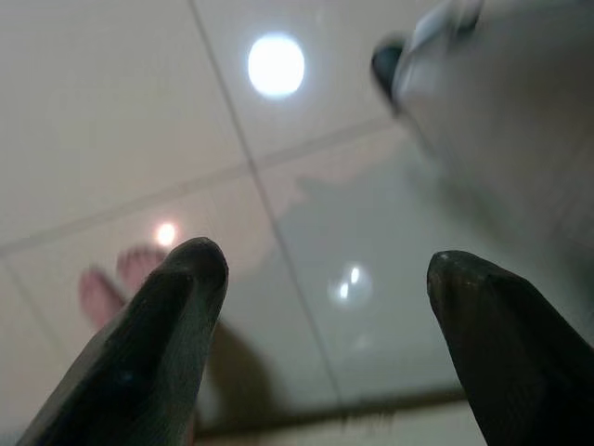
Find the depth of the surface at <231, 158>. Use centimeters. Approximately 62.7 cm.
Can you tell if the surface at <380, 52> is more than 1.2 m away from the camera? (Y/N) N
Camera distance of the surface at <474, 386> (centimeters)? Its depth is about 8.1 cm.
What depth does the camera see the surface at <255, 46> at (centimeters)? Around 57.4 cm.
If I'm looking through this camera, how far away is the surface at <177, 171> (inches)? Around 25.3 in.
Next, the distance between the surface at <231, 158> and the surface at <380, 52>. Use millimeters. Around 284 mm, point to point.
